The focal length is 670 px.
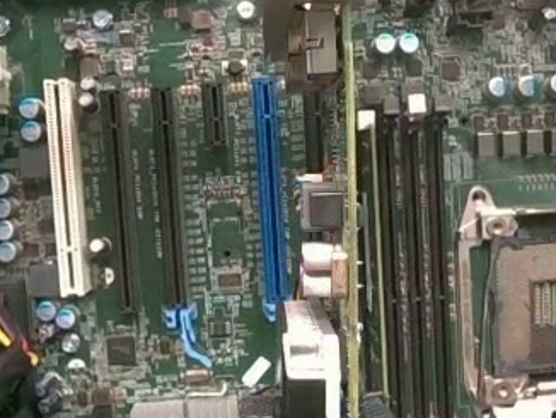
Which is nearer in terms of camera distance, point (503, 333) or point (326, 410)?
point (326, 410)

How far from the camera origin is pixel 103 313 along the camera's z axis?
0.919ft

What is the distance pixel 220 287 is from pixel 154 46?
0.338 feet

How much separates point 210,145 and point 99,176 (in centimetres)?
4.8

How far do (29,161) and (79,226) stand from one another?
0.033 metres

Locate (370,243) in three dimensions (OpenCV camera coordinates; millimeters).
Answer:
(39, 14, 280)

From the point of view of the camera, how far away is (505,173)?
28.4cm

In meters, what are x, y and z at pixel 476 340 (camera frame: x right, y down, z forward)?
(0.085, 0.056, 0.286)

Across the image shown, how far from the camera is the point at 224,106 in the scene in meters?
0.271

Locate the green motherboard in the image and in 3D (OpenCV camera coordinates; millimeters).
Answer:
(167, 53), at (-45, -64, 276)

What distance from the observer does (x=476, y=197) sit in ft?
0.937

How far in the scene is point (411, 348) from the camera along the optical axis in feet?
0.933

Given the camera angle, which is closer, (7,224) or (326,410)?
(326,410)

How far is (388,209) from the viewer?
0.280 meters

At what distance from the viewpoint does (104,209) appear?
27.7 centimetres

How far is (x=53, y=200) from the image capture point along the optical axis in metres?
0.265

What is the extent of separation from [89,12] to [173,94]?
0.048 metres
